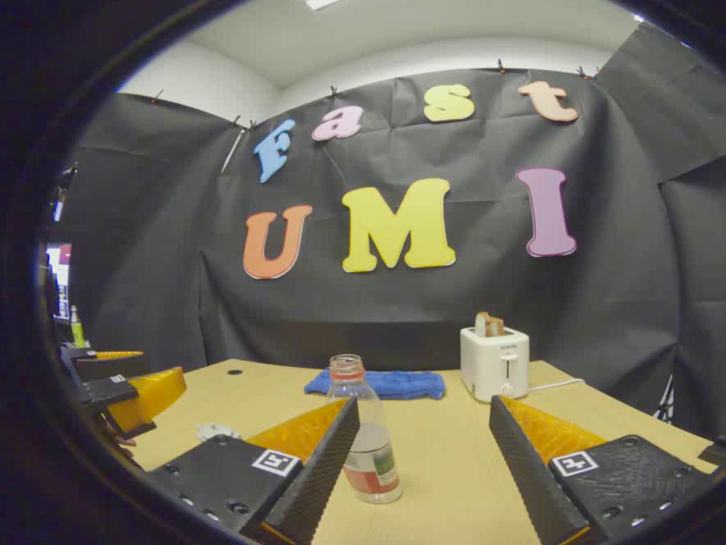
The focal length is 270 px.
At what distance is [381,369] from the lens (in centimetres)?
80.9

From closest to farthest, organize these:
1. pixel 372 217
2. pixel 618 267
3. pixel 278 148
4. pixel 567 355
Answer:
pixel 618 267 → pixel 567 355 → pixel 372 217 → pixel 278 148

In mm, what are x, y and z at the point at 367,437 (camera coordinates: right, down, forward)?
(-6, 161, 188)

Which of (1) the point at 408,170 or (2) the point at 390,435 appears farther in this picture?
(1) the point at 408,170

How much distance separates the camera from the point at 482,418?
0.402m

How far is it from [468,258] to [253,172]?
1246mm

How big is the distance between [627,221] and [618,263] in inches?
6.03

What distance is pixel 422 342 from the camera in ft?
2.466

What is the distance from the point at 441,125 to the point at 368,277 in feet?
2.421

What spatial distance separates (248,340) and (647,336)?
1.423 meters

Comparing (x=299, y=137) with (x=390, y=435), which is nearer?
(x=390, y=435)

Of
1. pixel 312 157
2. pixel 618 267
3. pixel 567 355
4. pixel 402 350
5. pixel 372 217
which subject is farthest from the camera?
pixel 312 157

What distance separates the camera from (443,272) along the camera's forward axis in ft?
2.435

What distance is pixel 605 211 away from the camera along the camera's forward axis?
0.491 meters

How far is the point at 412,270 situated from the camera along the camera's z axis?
0.786 m

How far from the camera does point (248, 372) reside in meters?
0.813

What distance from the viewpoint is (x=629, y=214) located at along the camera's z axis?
17.15 inches

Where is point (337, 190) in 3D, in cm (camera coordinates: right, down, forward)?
(-11.3, -36.4, 99.2)

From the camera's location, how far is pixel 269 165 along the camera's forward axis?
4.144 ft

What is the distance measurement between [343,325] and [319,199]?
0.560 m

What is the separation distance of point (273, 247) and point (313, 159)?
0.483 meters

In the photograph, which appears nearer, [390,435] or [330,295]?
[390,435]

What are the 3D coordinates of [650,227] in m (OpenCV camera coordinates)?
(0.780, -0.167, 0.390)
